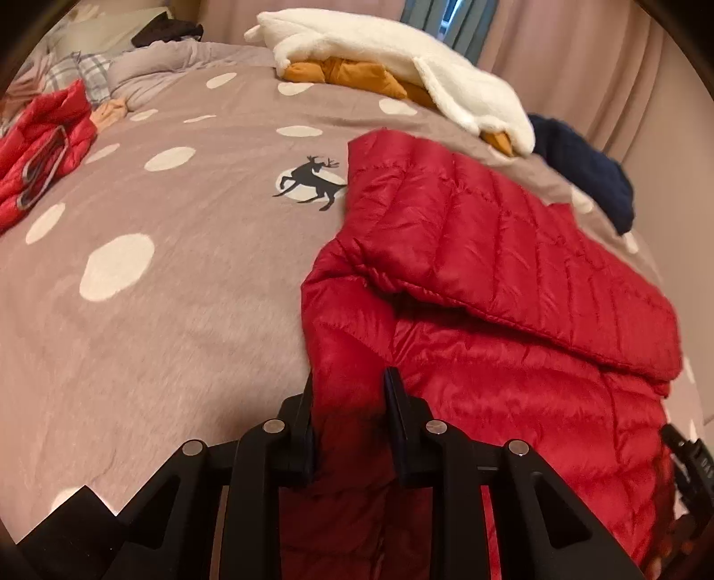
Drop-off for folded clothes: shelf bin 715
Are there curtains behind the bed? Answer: Yes
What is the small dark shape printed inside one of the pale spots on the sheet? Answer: It is a silhouette of a leaping deer with antlers.
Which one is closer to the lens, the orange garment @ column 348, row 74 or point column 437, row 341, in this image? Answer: Point column 437, row 341, it seems.
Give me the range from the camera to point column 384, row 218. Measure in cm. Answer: Maybe 13.9 centimeters.
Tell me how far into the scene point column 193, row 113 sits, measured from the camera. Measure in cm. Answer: It's 33.8 centimeters away.
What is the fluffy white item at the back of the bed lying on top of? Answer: A mustard-orange cloth item
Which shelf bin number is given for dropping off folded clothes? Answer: Bin 715
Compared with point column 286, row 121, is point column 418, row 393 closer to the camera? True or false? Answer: True
